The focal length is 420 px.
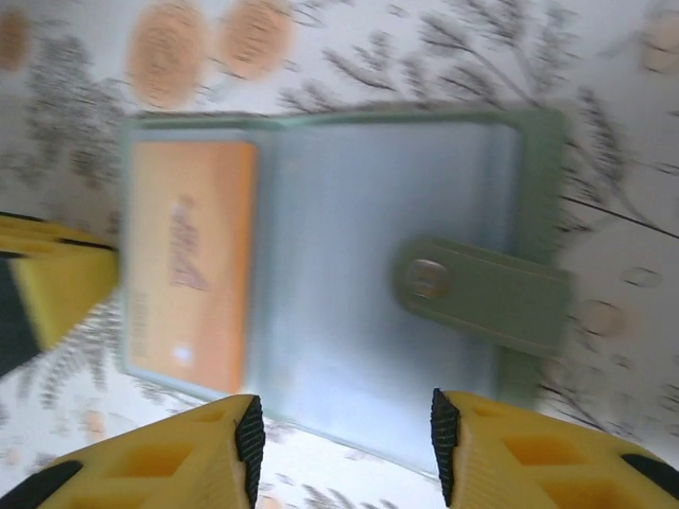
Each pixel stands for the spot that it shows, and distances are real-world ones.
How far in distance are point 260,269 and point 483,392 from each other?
82mm

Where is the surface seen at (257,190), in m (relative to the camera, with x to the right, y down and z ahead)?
(-0.030, -0.022, 0.146)

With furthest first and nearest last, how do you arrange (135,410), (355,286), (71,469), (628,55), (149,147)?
(135,410)
(149,147)
(355,286)
(628,55)
(71,469)

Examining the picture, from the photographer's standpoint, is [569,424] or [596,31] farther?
[596,31]

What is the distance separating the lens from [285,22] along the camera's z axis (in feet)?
0.449

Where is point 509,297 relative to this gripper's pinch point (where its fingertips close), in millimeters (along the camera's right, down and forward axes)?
(40, -25, 9)

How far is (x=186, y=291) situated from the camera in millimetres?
150

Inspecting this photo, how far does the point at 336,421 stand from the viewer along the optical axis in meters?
0.138

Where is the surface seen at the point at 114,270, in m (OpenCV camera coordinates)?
(-0.092, 0.007, 0.166)

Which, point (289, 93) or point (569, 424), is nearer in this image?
point (569, 424)

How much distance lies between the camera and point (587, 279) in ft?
0.346

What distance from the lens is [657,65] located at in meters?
0.097

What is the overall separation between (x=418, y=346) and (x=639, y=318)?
5.6 centimetres

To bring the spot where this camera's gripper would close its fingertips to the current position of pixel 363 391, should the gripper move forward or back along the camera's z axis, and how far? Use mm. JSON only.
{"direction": "forward", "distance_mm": 39}

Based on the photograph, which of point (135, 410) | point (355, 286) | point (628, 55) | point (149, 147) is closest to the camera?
point (628, 55)

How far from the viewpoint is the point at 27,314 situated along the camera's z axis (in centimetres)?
13.7

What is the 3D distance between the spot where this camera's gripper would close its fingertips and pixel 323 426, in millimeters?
53

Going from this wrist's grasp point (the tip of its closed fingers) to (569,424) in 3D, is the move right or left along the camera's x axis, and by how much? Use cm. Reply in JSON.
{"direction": "right", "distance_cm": 3.8}

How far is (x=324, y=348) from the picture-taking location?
13.6cm

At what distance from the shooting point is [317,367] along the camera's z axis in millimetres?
139

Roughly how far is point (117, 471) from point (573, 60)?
0.130 meters

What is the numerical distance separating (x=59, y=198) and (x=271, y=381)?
13.6 centimetres

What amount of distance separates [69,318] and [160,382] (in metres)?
0.041

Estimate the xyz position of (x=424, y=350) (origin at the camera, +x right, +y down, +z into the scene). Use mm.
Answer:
(24, 28, 121)

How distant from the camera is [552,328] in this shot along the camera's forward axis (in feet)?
0.331

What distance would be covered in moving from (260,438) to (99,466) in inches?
1.45

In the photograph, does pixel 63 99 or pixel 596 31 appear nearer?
pixel 596 31
